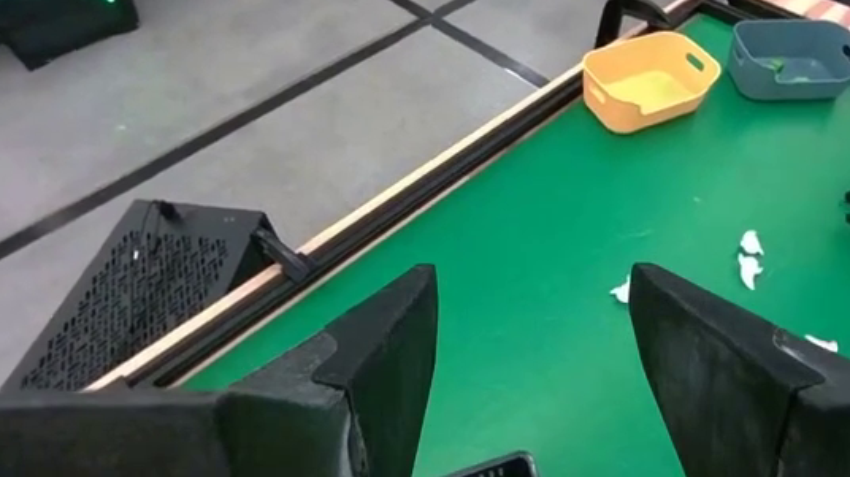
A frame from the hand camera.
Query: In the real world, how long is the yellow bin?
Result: approx. 17.5 centimeters
